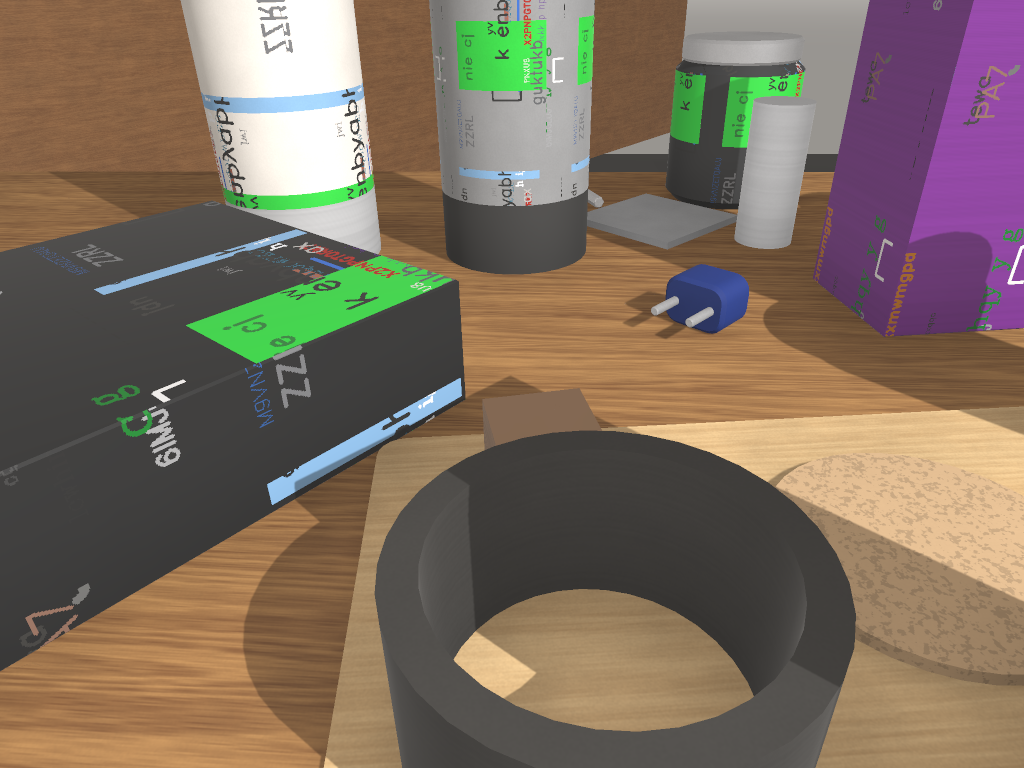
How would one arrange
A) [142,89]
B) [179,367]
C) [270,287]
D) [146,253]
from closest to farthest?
1. [179,367]
2. [270,287]
3. [146,253]
4. [142,89]

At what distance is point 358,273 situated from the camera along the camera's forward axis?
27.5cm

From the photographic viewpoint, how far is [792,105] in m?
0.40

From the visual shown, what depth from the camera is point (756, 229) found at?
44.0 cm

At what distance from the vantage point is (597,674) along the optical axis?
177 mm

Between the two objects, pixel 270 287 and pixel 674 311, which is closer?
pixel 270 287

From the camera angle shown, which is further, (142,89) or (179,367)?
(142,89)

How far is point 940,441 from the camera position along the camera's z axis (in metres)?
0.26

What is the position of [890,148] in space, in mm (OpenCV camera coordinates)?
(170, -106, 322)

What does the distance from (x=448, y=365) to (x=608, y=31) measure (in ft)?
14.30

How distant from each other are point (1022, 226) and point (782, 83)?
0.21 metres

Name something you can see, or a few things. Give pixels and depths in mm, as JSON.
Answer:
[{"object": "plug", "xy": [705, 298], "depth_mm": 336}, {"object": "tile", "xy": [658, 220], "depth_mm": 483}]

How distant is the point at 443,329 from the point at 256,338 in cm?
7.0

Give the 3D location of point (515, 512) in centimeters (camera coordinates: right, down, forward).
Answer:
(0.1, 3.3, 18.2)

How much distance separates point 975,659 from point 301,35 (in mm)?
375

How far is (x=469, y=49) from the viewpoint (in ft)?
1.18

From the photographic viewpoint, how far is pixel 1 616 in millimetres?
179

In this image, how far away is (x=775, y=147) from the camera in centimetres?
41.4
